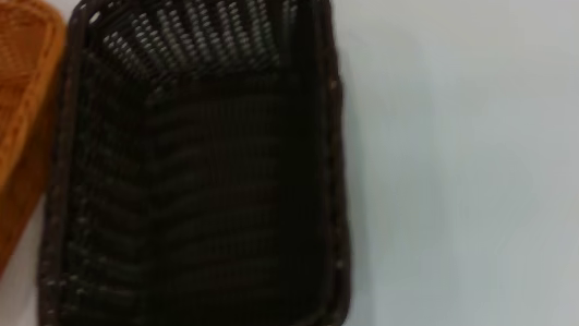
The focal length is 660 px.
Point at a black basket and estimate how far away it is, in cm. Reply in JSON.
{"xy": [196, 172], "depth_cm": 54.1}
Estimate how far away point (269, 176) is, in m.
0.534
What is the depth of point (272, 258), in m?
0.505
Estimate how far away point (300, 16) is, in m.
0.531
